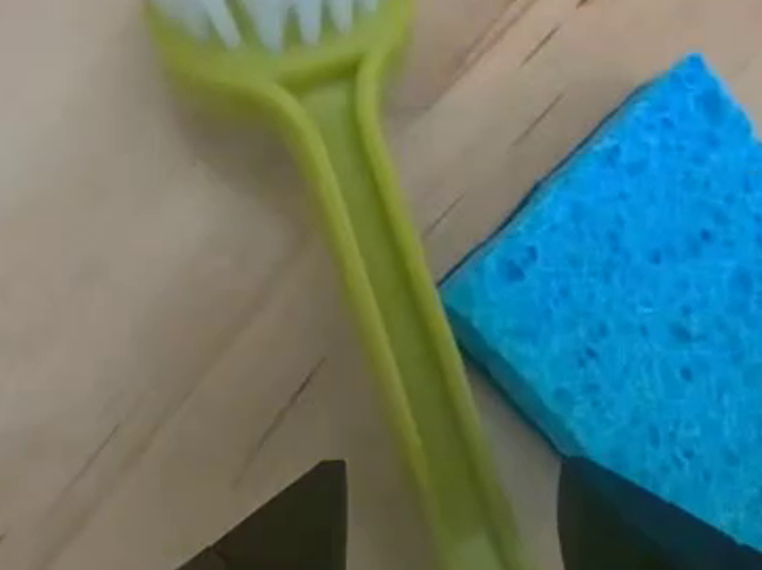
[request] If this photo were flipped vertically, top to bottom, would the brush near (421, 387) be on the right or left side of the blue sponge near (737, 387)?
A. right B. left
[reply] B.
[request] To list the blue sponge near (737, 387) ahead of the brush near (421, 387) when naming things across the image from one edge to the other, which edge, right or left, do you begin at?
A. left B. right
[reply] B.
